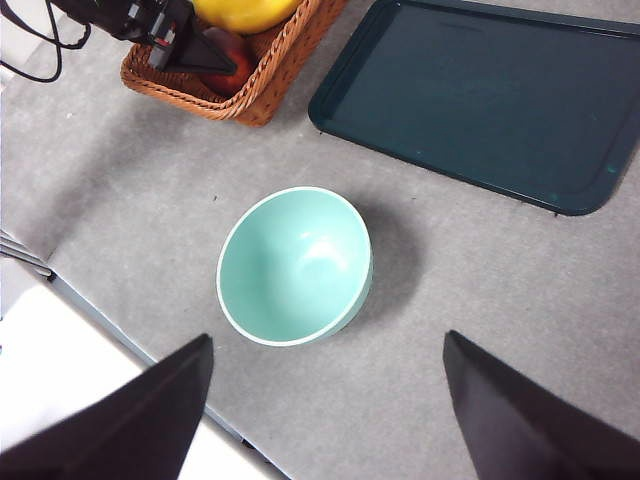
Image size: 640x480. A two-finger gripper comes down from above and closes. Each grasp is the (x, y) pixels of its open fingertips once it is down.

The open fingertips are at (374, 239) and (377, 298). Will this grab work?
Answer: No

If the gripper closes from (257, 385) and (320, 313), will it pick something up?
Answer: No

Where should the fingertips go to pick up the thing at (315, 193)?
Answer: [[227, 346], [289, 282]]

